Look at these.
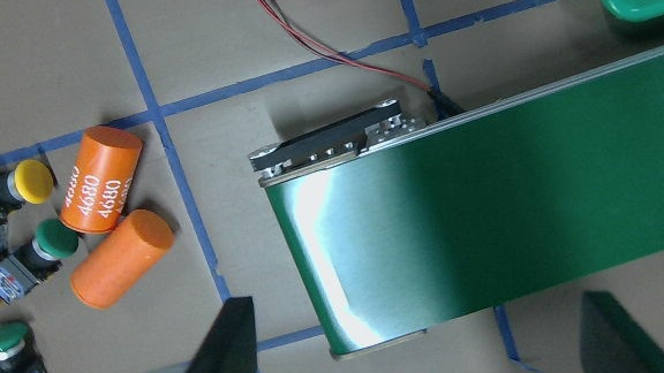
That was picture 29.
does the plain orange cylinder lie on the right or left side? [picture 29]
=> Left
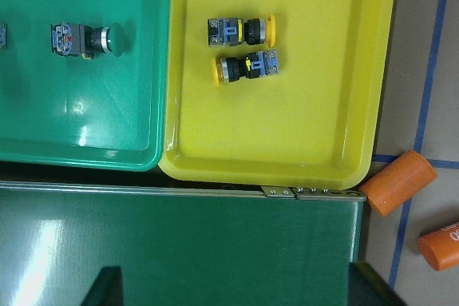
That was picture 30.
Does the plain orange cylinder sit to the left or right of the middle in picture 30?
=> Right
